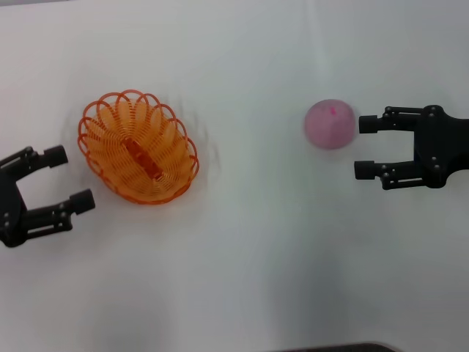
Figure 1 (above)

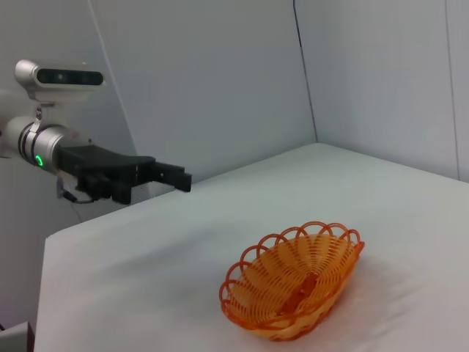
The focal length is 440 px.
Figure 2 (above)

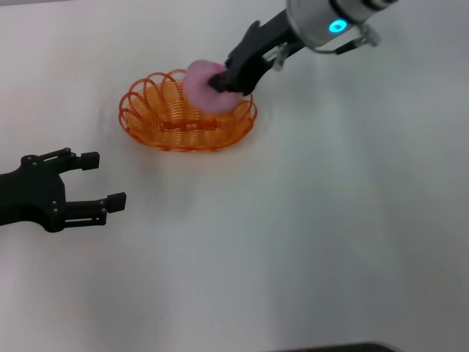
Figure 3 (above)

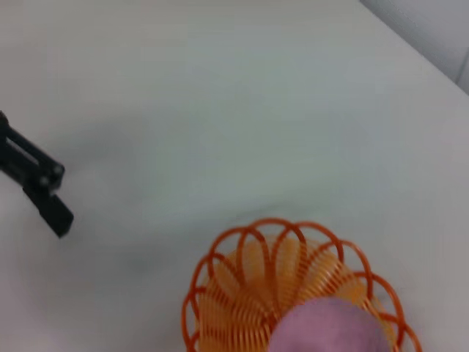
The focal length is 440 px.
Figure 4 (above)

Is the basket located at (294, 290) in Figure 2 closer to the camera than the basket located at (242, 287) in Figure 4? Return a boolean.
False
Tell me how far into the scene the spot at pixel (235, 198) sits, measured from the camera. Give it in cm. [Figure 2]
About 79.5 centimeters
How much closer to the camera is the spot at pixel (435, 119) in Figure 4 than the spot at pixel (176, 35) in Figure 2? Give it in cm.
44.9 centimeters
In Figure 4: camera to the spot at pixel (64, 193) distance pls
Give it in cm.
About 37.9 centimeters
